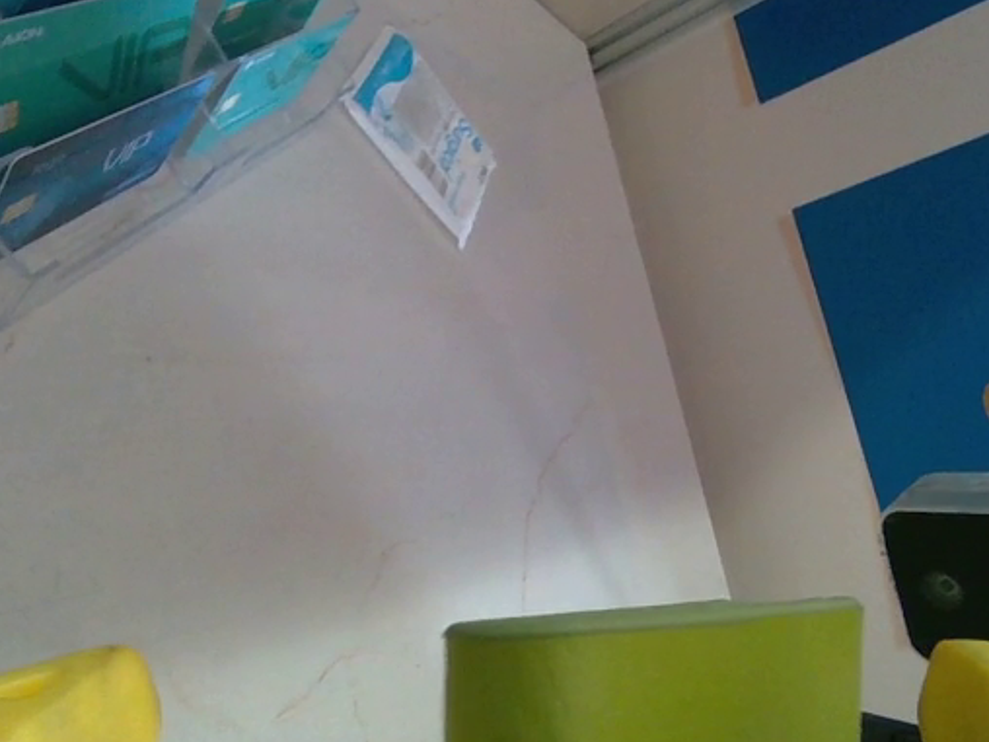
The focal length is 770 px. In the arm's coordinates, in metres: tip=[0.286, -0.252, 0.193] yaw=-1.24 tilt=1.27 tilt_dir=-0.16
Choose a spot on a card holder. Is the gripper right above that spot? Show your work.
Card holder: pixel (4, 242)
Where the gripper would land: (535, 683)
Offset right in the image ~ -0.032 m
Offset up in the image ~ 0.137 m
Image right, in the arm's axes = (cos(yaw), sin(yaw)) = (cos(-1.24), sin(-1.24)) = (0.325, -0.946)
Image up, in the arm's axes = (-sin(yaw), cos(yaw)) = (0.946, 0.325)
Move = offset right * image right + offset up * image up = -0.032 * (0.325, -0.946) + 0.137 * (0.946, 0.325) = (0.119, 0.075) m
New position = tip + move = (0.286, -0.252) + (0.119, 0.075) = (0.405, -0.177) m
Distance to move = sqrt(0.119**2 + 0.075**2) = 0.141 m
Lined up (within 0.02 m)? 0.141 >= 0.02, so no
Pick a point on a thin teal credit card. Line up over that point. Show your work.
Thin teal credit card: pixel (273, 76)
Where the gripper would land: (535, 683)
Offset right in the image ~ 0.020 m (measured in the arm's xy plane; from this camera angle, the point appears left of the landing spot)
Offset up in the image ~ 0.253 m
Image right, in the arm's axes = (cos(yaw), sin(yaw)) = (cos(-1.24), sin(-1.24)) = (0.325, -0.946)
Image up, in the arm's axes = (-sin(yaw), cos(yaw)) = (0.946, 0.325)
Move = offset right * image right + offset up * image up = 0.020 * (0.325, -0.946) + 0.253 * (0.946, 0.325) = (0.246, 0.063) m
New position = tip + move = (0.286, -0.252) + (0.246, 0.063) = (0.532, -0.189) m
Distance to move = sqrt(0.246**2 + 0.063**2) = 0.254 m
Lined up before the move (within 0.02 m)? 0.254 >= 0.02, so no
